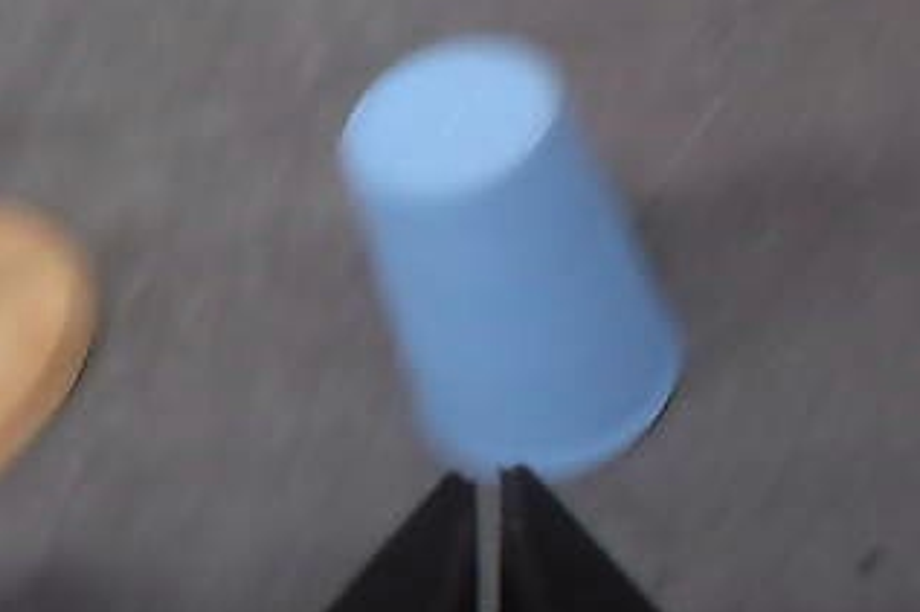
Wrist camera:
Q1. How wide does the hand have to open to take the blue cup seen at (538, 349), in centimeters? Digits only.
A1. 7.0

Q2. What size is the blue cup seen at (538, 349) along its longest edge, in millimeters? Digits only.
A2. 125

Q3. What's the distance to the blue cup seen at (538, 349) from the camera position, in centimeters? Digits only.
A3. 34.5

